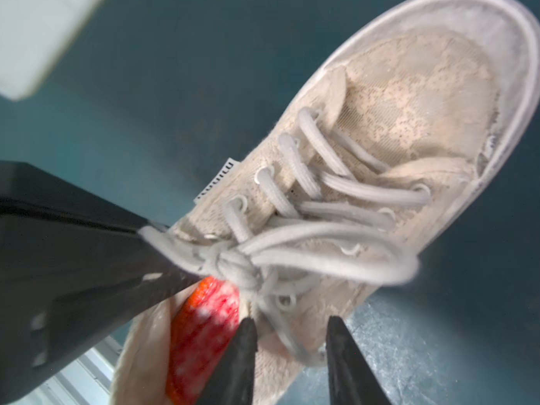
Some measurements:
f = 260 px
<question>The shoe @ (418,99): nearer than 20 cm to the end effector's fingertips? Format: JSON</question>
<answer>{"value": true}</answer>
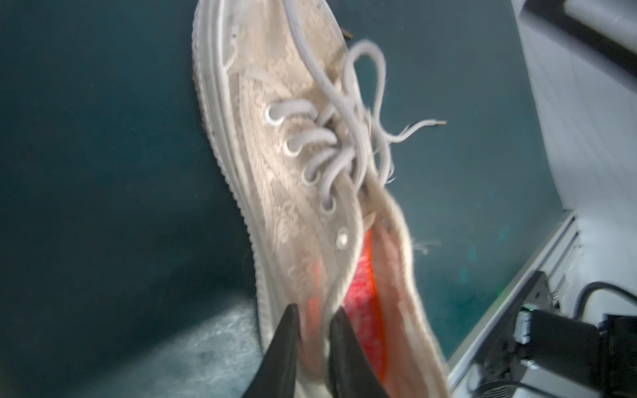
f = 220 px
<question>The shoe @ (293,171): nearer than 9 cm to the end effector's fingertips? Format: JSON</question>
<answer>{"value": true}</answer>
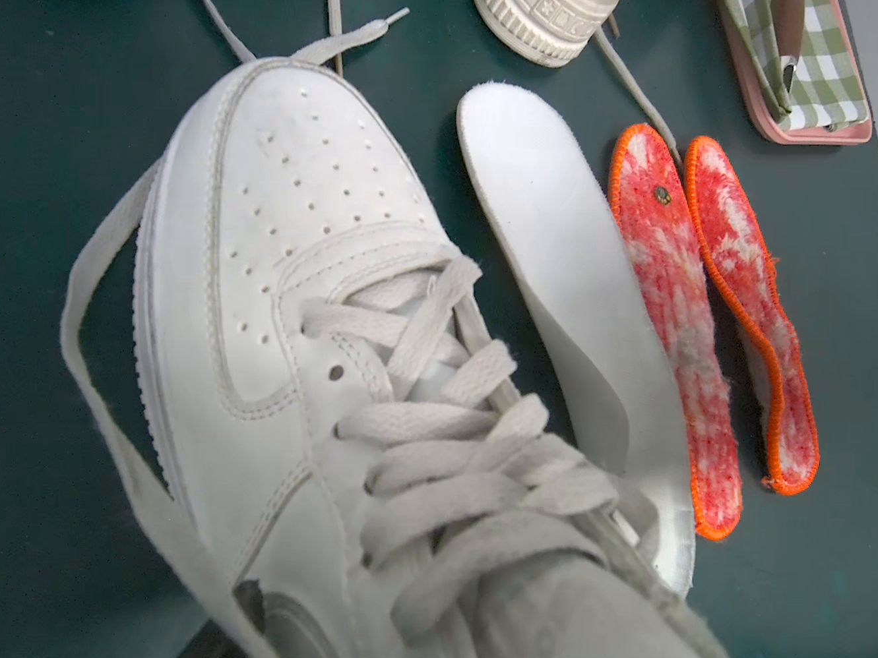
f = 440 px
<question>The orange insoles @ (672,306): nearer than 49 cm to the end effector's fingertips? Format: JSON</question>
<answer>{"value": true}</answer>
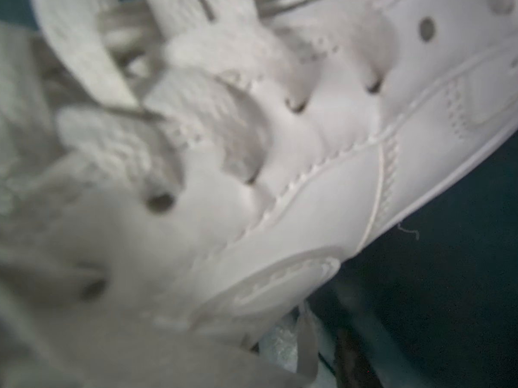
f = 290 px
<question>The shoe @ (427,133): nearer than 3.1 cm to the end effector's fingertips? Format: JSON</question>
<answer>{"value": false}</answer>
